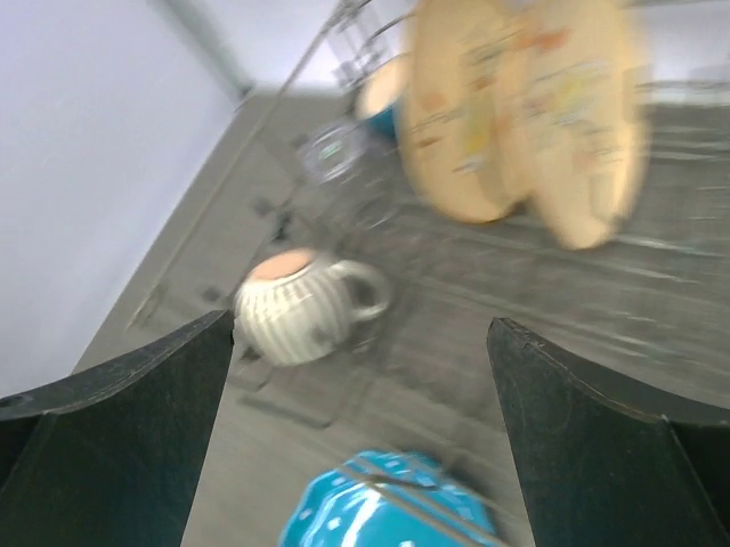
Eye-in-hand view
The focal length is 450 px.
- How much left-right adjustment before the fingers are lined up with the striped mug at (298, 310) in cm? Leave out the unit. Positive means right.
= -5.2
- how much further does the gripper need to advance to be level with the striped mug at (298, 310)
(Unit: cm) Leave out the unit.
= 12.4
